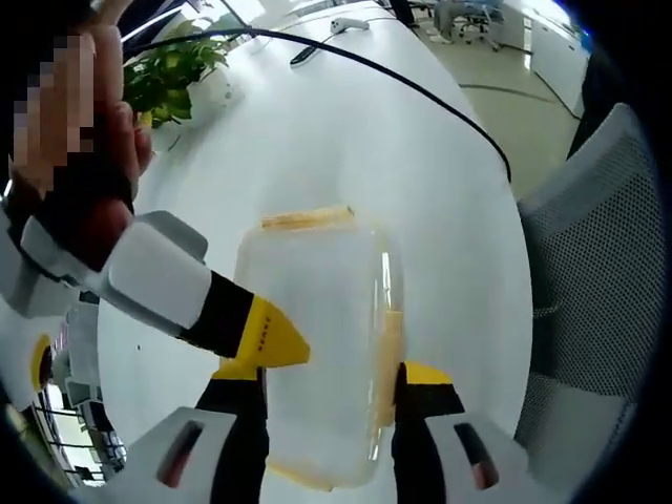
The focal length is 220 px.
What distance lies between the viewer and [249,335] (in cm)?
7.2

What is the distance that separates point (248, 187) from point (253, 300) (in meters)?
0.251

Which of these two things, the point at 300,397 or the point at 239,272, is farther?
the point at 239,272

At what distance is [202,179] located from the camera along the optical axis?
34.7cm

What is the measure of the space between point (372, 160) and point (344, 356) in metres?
0.199

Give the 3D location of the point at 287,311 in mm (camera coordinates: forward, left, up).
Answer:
(207, 44, -50)

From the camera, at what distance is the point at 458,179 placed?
18.4cm

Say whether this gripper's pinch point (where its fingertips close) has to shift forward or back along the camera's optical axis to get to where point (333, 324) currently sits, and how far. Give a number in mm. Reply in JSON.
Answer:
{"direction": "forward", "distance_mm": 64}

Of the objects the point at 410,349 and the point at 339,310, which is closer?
the point at 410,349

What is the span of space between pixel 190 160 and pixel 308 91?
1.020 ft

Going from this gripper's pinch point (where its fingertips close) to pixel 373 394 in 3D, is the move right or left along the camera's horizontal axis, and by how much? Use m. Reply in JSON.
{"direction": "right", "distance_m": 0.036}

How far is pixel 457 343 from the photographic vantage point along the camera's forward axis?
0.486 ft

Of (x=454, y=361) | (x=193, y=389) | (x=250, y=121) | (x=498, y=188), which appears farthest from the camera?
(x=250, y=121)

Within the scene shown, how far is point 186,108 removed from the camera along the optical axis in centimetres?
32.5

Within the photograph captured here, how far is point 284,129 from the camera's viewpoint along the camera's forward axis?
29.8 centimetres

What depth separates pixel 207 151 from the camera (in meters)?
0.380

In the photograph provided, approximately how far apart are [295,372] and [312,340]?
0.118 feet

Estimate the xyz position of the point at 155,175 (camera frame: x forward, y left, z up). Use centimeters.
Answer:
(50.5, 56.7, 26.7)

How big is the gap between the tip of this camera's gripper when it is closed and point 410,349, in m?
0.077

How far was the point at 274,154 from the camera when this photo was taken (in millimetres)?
283

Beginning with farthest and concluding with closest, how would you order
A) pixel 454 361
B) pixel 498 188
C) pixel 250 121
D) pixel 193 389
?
pixel 250 121, pixel 193 389, pixel 498 188, pixel 454 361

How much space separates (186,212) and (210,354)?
25.5 centimetres

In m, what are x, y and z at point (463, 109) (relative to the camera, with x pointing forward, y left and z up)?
(0.203, -0.169, 0.195)

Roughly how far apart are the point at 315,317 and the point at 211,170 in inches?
13.10

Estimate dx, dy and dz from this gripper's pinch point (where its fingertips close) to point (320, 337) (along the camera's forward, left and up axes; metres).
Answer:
(0.064, 0.009, -0.019)

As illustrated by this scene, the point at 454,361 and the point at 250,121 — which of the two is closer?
the point at 454,361

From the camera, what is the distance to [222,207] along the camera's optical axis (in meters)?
0.292
